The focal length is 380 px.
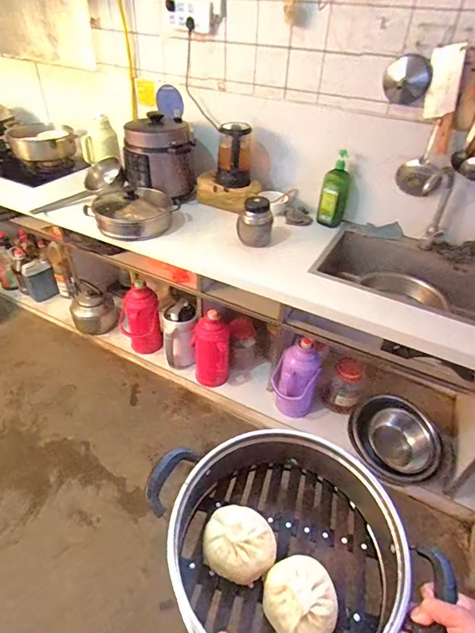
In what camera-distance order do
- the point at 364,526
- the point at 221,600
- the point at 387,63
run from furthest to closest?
the point at 387,63
the point at 364,526
the point at 221,600

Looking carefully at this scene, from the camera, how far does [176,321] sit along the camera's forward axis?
1610 millimetres

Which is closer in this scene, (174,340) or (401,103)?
(401,103)

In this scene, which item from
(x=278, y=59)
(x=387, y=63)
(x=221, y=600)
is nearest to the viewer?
(x=221, y=600)

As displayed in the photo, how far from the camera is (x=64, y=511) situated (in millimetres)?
1339

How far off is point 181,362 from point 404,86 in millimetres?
1287

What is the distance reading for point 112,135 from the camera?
5.021ft

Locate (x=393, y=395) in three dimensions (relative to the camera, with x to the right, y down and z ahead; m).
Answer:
(0.602, 0.305, 1.482)

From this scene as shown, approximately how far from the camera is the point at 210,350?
61.50 inches

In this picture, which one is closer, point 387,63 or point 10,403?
point 387,63

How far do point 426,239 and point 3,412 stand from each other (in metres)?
1.78

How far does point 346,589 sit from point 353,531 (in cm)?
7.7

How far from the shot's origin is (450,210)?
127.0 cm

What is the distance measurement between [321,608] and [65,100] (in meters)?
2.02

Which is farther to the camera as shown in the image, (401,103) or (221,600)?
(401,103)

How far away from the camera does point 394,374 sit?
1.43 meters

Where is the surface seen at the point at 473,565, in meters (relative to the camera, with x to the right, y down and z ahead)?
(0.768, 0.812, 1.247)

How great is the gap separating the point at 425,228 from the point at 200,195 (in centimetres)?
84.6

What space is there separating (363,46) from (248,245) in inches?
26.02

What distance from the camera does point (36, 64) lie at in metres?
1.68

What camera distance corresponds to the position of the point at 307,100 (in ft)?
4.18

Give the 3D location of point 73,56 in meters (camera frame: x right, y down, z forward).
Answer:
(-0.680, -1.075, 1.584)

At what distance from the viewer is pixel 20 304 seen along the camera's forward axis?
1973 mm
